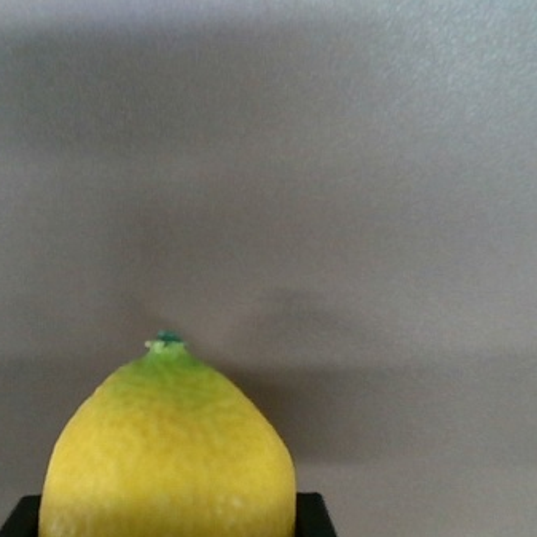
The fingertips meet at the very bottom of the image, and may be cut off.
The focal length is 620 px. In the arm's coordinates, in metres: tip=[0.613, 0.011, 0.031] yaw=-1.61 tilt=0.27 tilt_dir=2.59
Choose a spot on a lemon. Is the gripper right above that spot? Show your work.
Lemon: at (171, 493)
Spot straight below the gripper: (192, 439)
Error right in the picture ≈ 0.007 m, ignoring height (the point only appears left of the landing spot because of the viewpoint)
Error up in the picture ≈ 0.032 m, ignoring height (the point only appears below the landing spot because of the viewpoint)
Picture right, in the arm's axes = (cos(yaw), sin(yaw)) = (cos(-1.61), sin(-1.61)) = (-0.039, -0.999)
Picture up, in the arm's axes = (-sin(yaw), cos(yaw)) = (0.999, -0.039)
Move = error right · picture right + error up · picture up = 0.007 · (-0.039, -0.999) + 0.032 · (0.999, -0.039) = (0.032, -0.008) m
Goal = tip + move = (0.613, 0.011) + (0.032, -0.008) = (0.645, 0.003) m
Length of the move = √(0.032² + (-0.008)²) = 0.033 m
Lined up (within 0.02 m)? 0.033 ≥ 0.02, so no
